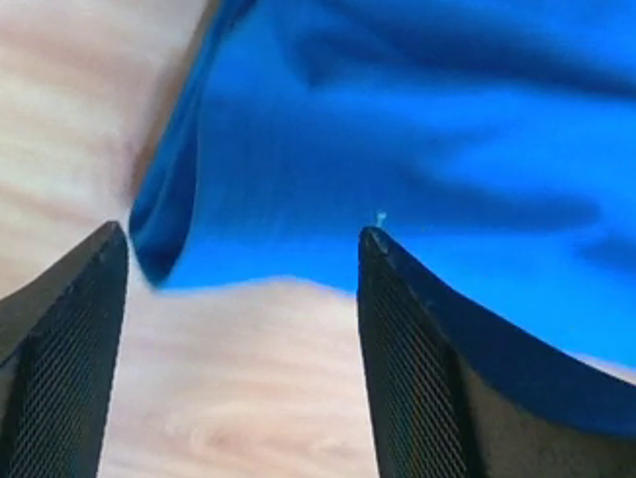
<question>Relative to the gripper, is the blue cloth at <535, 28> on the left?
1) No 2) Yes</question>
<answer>1</answer>
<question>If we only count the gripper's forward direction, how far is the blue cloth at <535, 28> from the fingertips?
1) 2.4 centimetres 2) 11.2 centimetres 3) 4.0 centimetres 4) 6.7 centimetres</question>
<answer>4</answer>
